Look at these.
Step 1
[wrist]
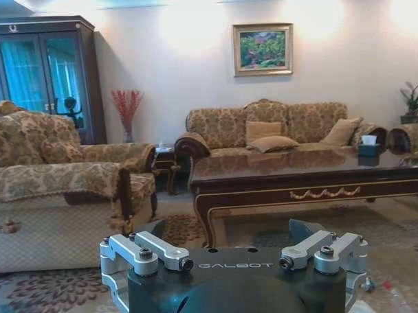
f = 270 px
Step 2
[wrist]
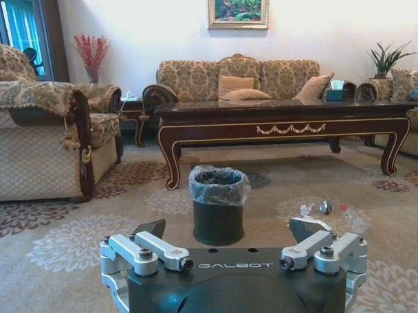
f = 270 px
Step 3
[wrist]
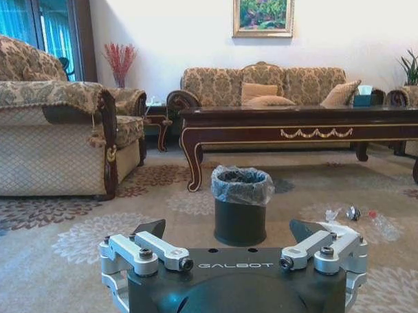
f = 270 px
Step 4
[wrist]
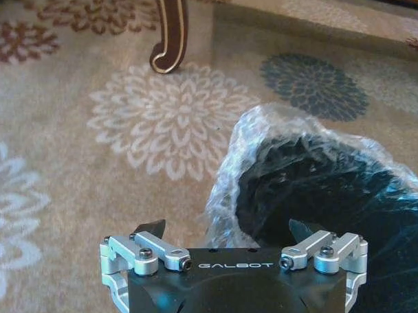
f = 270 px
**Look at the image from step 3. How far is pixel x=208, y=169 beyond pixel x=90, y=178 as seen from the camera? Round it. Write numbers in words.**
Seventy-four centimetres.

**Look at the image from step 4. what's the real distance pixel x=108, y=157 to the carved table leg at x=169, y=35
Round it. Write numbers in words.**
Thirty-six centimetres.

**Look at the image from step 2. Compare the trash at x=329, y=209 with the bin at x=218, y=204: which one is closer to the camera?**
The bin.

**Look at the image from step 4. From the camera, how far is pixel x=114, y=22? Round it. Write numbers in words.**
Ninety-two centimetres.

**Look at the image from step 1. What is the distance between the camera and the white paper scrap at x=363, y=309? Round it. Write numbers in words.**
One hundred seventeen centimetres.

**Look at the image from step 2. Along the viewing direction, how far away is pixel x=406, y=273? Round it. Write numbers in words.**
Ninety-one centimetres.

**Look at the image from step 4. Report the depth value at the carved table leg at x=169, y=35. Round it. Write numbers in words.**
Seventy centimetres.

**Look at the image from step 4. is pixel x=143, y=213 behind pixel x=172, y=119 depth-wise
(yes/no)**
No.

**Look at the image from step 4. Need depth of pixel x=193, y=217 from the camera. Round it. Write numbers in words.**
Fifty-one centimetres.

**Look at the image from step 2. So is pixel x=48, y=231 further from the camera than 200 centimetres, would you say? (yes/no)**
No.

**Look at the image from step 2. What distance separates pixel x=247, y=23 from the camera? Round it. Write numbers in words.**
Three hundred fifty-six centimetres.

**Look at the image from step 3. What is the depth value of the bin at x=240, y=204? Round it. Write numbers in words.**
One hundred four centimetres.

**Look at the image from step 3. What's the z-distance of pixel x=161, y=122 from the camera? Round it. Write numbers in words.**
Two hundred ninety-four centimetres.

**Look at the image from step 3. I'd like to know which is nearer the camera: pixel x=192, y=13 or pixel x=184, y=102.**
Pixel x=184, y=102.

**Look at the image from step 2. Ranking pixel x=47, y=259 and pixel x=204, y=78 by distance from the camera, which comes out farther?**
Pixel x=204, y=78.

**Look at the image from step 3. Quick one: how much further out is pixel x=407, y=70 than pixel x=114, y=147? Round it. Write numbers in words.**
One hundred ninety centimetres.

